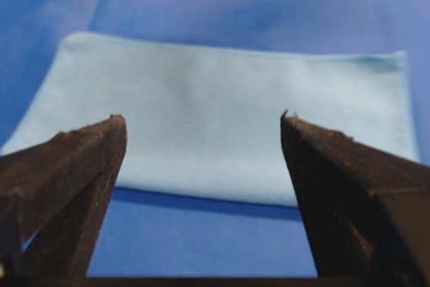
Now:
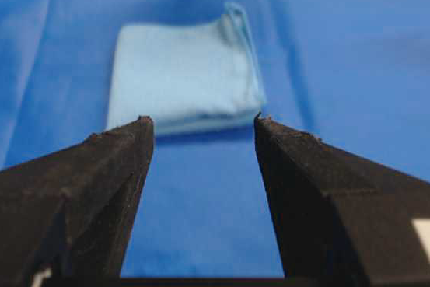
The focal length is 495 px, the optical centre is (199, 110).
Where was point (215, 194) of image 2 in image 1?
out of view
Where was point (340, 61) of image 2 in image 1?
out of view
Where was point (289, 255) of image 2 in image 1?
on the gripper
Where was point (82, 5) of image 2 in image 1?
[144, 0]
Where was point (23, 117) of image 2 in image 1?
hidden
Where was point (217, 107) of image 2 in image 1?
hidden
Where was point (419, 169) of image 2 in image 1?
out of view
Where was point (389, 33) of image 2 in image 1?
out of view
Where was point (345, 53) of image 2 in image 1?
out of view
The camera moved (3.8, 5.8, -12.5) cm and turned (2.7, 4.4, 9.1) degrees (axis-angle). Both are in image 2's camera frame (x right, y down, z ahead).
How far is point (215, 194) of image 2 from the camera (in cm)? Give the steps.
Match in image 1: out of view, so can't triangulate
Estimated depth ≈ 40.7 cm
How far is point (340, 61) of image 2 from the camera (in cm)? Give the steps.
Match in image 1: out of view, so can't triangulate
Estimated depth ≈ 49.8 cm
